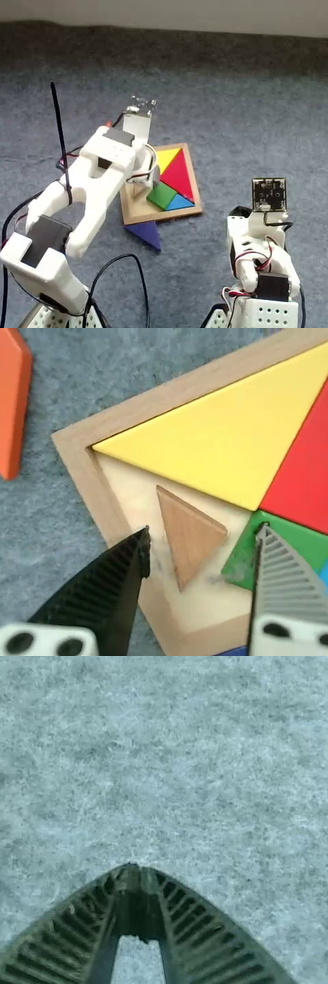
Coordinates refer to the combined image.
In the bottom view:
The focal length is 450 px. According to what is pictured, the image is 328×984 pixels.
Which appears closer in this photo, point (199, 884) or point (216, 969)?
point (216, 969)

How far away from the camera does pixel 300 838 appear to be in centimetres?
16.7

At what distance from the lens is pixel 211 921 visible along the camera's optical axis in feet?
0.333

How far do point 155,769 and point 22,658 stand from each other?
76 mm

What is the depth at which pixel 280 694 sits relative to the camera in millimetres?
188

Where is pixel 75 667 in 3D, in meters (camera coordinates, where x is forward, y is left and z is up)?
(0.187, 0.038, 0.065)

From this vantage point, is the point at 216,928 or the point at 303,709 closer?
the point at 216,928

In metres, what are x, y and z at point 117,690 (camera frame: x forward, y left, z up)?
(0.184, 0.019, 0.054)

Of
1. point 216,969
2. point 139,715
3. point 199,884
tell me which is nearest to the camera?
point 216,969

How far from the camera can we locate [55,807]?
16.6 cm

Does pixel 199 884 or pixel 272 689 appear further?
pixel 272 689

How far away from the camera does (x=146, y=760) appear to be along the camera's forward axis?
0.175 m

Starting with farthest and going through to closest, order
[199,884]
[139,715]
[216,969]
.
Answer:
1. [139,715]
2. [199,884]
3. [216,969]

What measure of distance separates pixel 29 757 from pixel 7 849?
0.119ft

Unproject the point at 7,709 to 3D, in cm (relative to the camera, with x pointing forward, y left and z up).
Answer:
(17.9, 6.3, 4.4)

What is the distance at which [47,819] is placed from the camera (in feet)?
0.541

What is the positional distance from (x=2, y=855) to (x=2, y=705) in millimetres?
62

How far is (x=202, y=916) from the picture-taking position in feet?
0.339

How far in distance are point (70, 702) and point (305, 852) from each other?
0.361ft

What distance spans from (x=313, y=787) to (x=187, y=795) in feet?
0.164

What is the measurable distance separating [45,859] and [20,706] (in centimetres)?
6.5

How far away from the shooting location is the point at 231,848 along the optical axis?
165 millimetres

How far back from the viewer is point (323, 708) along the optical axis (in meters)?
0.187
